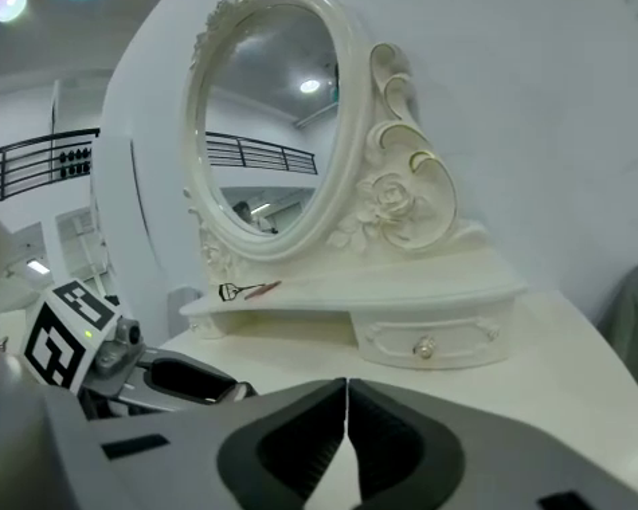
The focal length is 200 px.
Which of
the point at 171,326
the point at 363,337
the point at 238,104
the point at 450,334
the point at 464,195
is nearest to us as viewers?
the point at 450,334

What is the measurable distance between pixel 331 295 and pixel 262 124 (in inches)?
218.32

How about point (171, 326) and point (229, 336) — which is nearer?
point (229, 336)

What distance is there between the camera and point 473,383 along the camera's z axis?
135mm

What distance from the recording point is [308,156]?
16.945ft

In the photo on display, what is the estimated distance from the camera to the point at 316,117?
4884mm

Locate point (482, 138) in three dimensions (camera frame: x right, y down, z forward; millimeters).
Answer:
(225, -176, 217)

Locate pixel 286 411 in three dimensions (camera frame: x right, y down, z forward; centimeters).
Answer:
(-1.5, 6.1, 6.7)

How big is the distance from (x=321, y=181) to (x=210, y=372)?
300 mm

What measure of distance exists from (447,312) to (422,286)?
39 mm

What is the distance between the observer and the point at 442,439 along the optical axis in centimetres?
4.1

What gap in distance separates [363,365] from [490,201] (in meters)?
0.294

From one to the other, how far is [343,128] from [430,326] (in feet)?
0.941

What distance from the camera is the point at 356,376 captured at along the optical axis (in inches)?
8.24

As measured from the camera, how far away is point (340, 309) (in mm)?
215

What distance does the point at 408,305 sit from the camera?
0.164 m

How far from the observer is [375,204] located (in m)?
0.289

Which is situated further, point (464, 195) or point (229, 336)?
point (229, 336)

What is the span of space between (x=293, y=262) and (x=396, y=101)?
326 mm

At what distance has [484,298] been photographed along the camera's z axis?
0.129m

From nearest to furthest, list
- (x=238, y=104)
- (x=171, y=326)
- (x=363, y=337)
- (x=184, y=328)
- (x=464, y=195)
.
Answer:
1. (x=363, y=337)
2. (x=464, y=195)
3. (x=184, y=328)
4. (x=171, y=326)
5. (x=238, y=104)

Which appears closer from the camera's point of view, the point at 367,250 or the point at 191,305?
the point at 367,250

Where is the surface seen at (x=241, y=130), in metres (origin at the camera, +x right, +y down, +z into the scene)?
(-1.799, -2.801, 4.234)
